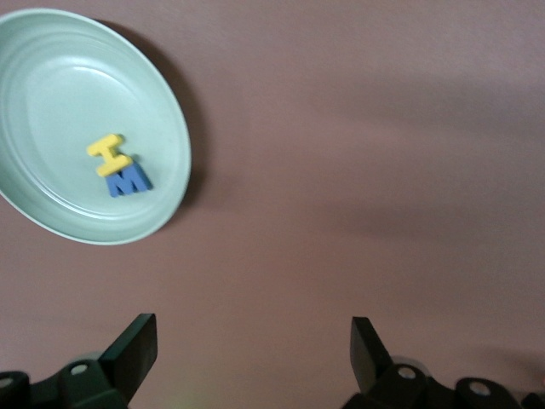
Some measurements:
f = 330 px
camera-to-point column 450, row 25 distance: 24.6cm
point column 148, row 280 or point column 461, row 102 in front: Point column 461, row 102
nearest to cam (point column 432, row 297|point column 135, row 77): Point column 135, row 77
point column 292, row 218 distance to camera: 32.2cm
estimated depth of point column 351, row 19: 24.9cm
Euclidean distance point column 292, row 218 to point column 450, row 25: 20.2cm
